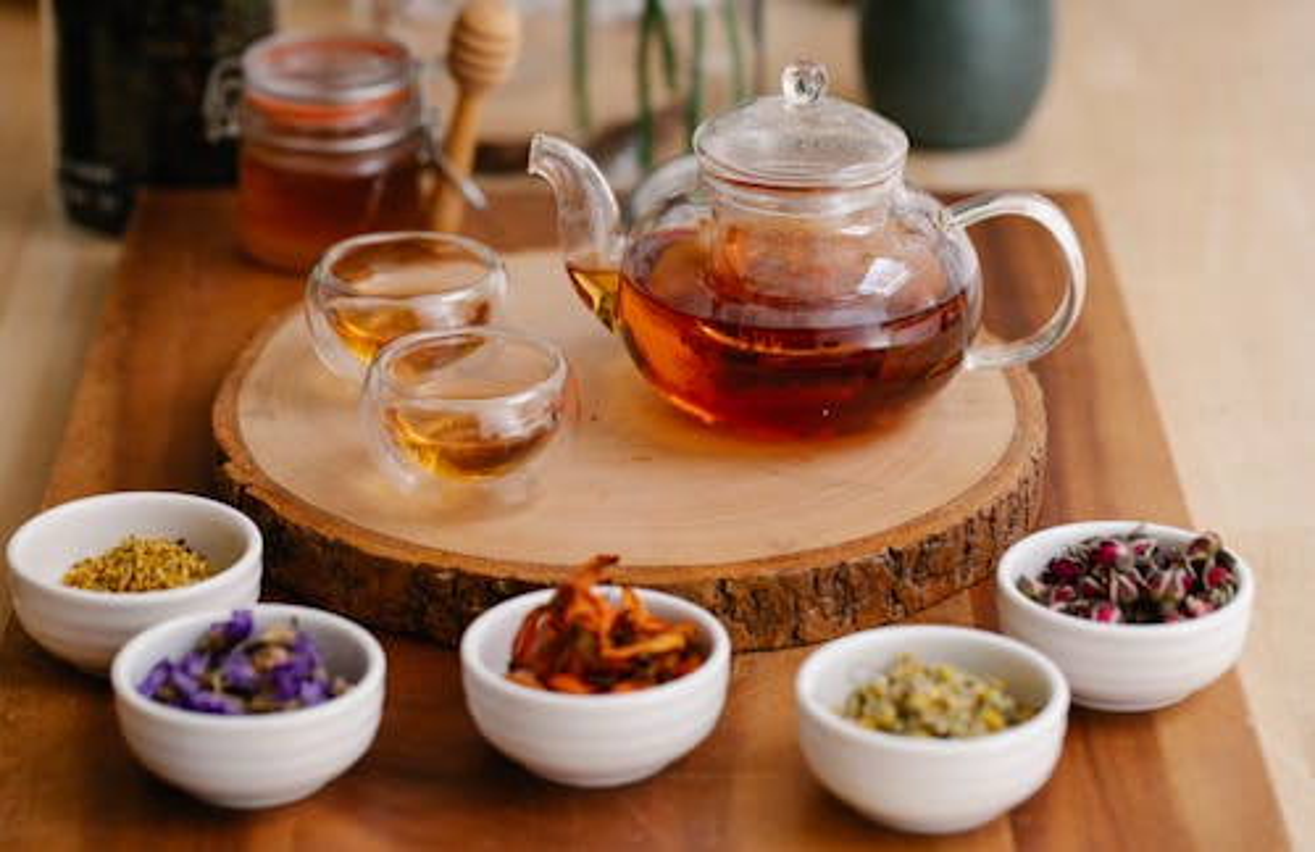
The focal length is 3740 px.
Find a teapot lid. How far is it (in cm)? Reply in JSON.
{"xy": [800, 138], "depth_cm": 131.5}
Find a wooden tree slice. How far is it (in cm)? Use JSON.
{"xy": [632, 498], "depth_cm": 130.8}
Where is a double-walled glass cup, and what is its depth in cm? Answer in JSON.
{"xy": [466, 408], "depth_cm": 128.7}
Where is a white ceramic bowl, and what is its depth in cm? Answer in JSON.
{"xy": [253, 737], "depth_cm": 114.7}
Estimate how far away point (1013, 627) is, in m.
1.224
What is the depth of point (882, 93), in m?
1.811
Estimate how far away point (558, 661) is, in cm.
117.8
